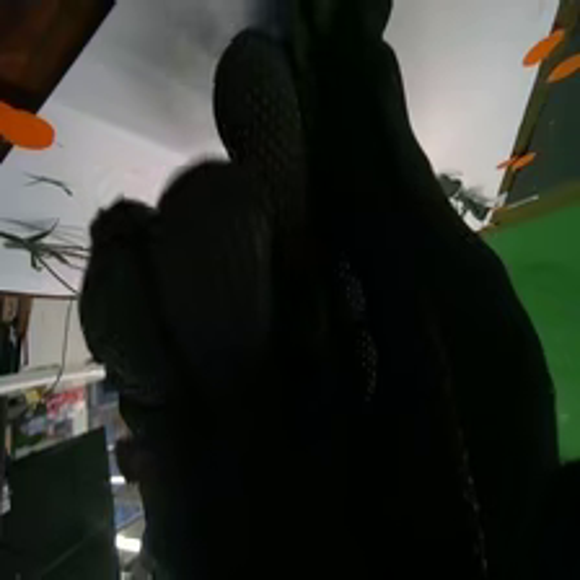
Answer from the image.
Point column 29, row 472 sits 67.3 cm from the camera.
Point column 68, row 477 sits 75.3 cm from the camera.
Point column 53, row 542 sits 69.6 cm from the camera.
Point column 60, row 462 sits 73.9 cm from the camera.
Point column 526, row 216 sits 38.6 cm from the camera.
